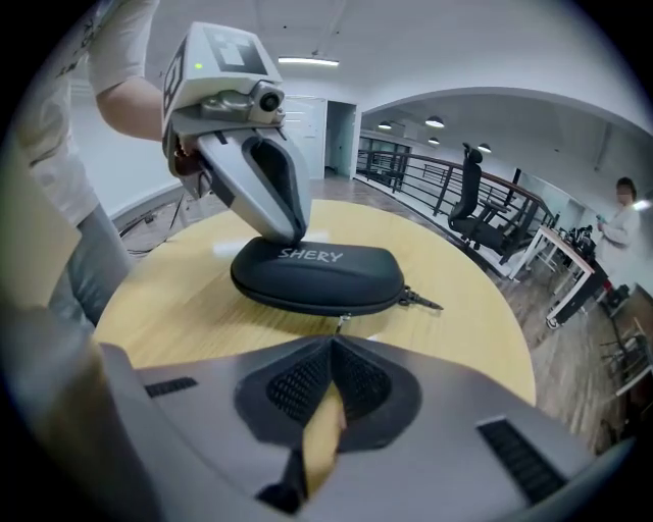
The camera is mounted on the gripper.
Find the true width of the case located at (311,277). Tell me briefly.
Somewhere near 0.056 m.
